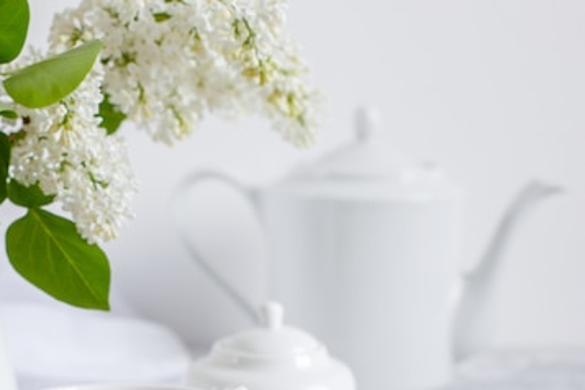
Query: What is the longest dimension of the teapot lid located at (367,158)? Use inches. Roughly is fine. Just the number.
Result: 3
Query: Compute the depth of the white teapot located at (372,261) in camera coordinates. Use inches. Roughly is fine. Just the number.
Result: 46
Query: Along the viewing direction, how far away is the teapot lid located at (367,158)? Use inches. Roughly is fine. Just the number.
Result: 46
